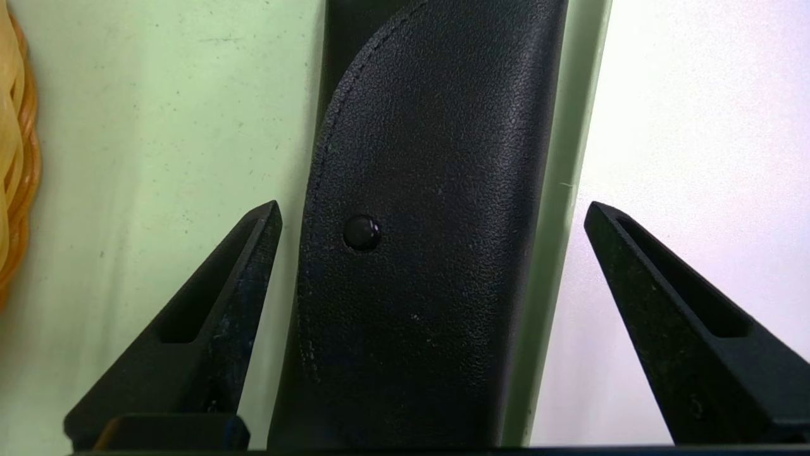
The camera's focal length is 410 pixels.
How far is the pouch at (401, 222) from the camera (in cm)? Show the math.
Actual span ≈ 6.3 cm
Edges: (304, 209), (532, 240)
Apparent span = √((532 - 304)² + (240 - 209)²) = 230 px
Distance from the camera = focal length · actual span / apparent span = 410 · 6.3 / 230 = 11.2 cm
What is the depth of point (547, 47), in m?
0.11
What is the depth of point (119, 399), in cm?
6.3
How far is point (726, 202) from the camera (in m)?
0.15
